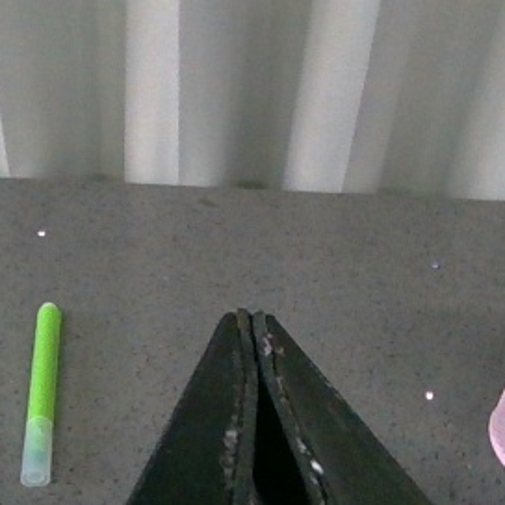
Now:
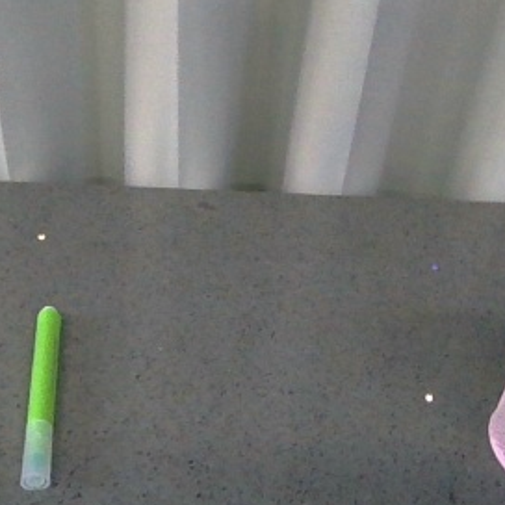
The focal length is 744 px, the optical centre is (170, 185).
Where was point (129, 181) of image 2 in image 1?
[129, 177]
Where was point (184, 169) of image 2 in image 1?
[185, 166]
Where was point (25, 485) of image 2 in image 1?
[24, 481]
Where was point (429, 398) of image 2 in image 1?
[430, 396]
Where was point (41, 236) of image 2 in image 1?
[41, 233]
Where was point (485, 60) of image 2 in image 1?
[486, 58]
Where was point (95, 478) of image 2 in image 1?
[95, 474]
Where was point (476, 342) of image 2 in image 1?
[476, 340]
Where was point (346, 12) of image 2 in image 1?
[347, 9]
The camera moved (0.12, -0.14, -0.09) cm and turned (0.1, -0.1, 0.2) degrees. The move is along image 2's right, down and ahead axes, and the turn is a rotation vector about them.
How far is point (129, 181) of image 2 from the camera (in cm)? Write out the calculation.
Same point in image 1: (129, 177)
Lens distortion: small
Without the rotation = (129, 177) rotated by (-0.1, 0.1, -0.2) degrees = (130, 178)
Shift in y = 178 - 181 = -3 px, too small to triangulate
Depth by eye ≈ 69.0 cm
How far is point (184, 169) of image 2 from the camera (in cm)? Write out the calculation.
Same point in image 1: (185, 166)
Lens distortion: small
Without the rotation = (185, 166) rotated by (-0.1, 0.1, -0.2) degrees = (186, 167)
Shift in x = 186 - 184 = 2 px, too small to triangulate
Depth by eye ≈ 66.1 cm
